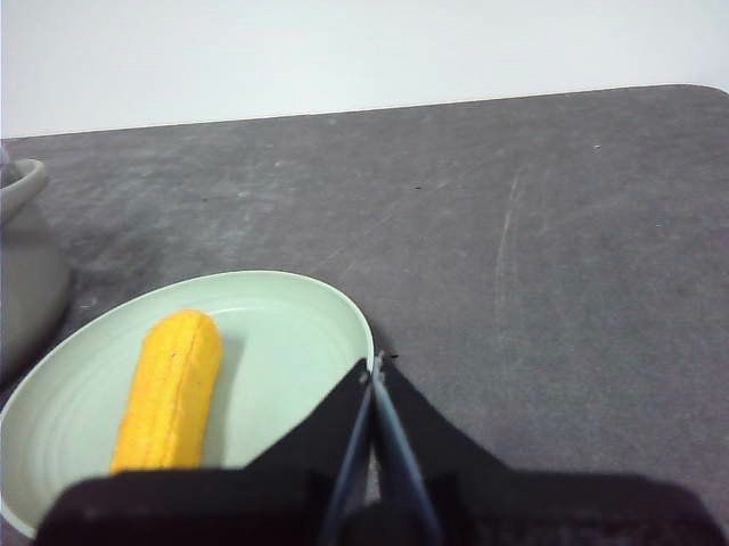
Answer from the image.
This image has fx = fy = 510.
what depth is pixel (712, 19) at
Approximately 65.8 centimeters.
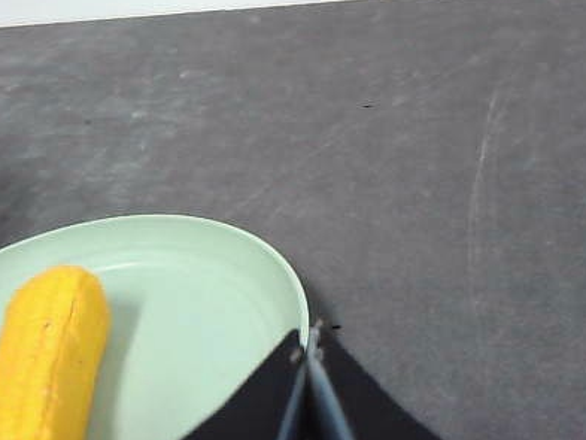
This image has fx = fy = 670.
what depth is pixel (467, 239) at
Approximately 35.9 centimeters.
